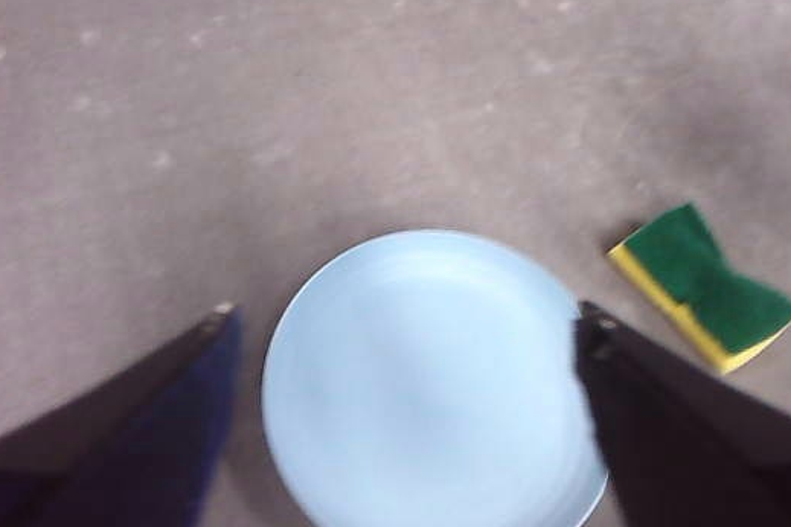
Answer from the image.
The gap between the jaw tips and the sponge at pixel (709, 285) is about 14in.
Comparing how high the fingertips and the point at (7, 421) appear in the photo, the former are higher.
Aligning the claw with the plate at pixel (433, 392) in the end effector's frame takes 1in to the right and 7in down.
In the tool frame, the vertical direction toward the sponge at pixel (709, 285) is down.
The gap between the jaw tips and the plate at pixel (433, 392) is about 12in.
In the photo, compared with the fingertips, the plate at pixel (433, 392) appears lower.
